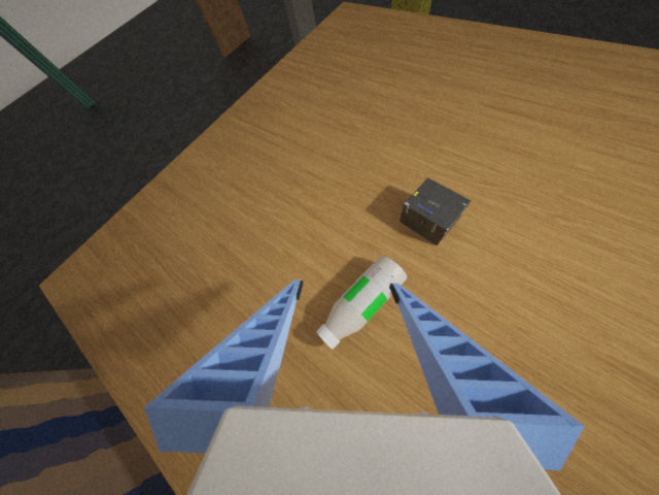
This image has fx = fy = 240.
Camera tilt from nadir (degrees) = 25
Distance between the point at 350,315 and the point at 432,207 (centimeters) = 18.1
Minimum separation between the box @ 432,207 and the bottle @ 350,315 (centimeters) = 7.3
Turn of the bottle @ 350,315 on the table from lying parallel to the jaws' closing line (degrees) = 46
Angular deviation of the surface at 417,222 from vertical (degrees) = 0
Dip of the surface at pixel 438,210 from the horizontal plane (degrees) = 0
